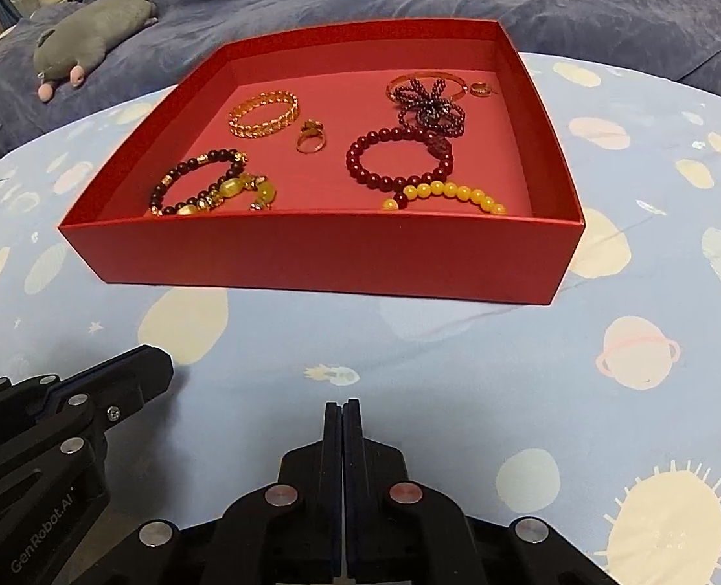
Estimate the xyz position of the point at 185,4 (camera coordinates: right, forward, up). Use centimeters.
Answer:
(-54.1, 95.3, 94.1)

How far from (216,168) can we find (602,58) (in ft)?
2.591

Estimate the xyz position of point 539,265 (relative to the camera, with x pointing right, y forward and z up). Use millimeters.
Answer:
(67, 140, 11)

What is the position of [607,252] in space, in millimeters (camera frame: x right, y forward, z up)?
(122, 172, 21)

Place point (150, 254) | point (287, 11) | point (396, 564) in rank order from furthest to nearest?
point (287, 11), point (150, 254), point (396, 564)

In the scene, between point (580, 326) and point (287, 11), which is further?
point (287, 11)

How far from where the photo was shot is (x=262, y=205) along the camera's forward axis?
215 millimetres

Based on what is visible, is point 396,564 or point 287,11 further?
point 287,11

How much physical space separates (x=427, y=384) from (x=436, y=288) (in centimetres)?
3.9

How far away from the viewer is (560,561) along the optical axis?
0.180ft

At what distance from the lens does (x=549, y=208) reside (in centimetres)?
16.0

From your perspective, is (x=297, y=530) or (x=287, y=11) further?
(x=287, y=11)

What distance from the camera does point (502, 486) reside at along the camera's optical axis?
0.404ft

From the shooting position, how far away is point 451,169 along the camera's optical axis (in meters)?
0.213

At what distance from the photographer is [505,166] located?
0.701 feet

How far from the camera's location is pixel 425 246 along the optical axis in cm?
14.3

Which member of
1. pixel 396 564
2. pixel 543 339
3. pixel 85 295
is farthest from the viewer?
pixel 85 295

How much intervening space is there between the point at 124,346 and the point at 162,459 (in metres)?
0.067

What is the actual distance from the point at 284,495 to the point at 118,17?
128.3 centimetres

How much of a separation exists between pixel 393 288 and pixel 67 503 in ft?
0.460

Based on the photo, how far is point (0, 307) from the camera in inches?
8.59

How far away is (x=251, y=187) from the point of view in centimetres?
23.0

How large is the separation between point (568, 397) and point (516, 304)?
46mm
